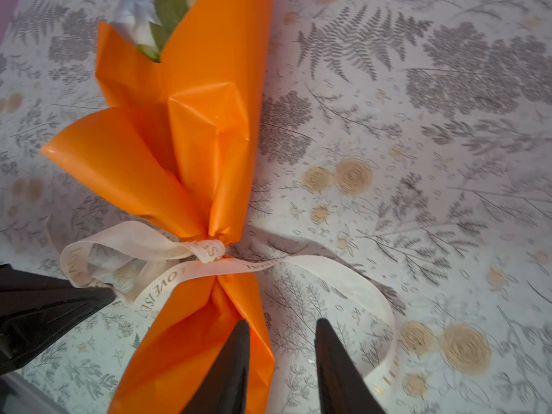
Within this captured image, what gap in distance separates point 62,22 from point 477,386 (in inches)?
30.68

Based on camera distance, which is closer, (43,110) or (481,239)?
(481,239)

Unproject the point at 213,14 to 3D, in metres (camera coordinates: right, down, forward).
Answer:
(-0.055, -0.158, 0.201)

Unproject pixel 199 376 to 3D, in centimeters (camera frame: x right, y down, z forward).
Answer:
(-5.7, 11.8, 17.7)

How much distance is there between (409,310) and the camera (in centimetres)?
22.5

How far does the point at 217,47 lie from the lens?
203 millimetres

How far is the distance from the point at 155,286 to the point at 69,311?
7.3 centimetres

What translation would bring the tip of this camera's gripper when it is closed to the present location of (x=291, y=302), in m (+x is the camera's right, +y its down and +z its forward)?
(0.016, 0.050, 0.161)

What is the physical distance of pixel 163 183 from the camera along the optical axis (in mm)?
209

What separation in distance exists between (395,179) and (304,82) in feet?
0.517

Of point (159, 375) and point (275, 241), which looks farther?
point (275, 241)

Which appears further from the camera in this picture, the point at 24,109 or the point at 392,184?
the point at 24,109

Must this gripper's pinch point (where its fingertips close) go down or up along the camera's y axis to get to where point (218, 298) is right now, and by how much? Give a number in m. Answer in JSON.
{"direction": "down", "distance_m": 0.033}

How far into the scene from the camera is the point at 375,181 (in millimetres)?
251

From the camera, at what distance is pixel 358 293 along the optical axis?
0.785ft

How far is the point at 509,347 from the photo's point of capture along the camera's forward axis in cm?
20.1

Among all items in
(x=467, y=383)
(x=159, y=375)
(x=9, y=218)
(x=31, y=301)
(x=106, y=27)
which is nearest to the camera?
(x=159, y=375)

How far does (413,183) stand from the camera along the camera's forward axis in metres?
0.240

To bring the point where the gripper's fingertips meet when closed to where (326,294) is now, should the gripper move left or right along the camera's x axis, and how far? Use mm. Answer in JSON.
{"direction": "right", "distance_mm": 53}

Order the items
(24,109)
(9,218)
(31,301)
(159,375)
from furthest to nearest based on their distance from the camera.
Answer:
(24,109)
(9,218)
(31,301)
(159,375)

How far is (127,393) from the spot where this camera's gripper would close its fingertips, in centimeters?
12.4

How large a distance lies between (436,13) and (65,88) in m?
0.568

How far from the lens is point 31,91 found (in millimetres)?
430

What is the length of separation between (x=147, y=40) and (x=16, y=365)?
0.313 metres

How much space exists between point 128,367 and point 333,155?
0.249 m

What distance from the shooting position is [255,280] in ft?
0.785

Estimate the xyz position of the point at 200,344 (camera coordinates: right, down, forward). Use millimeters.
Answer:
(-62, 106, 196)
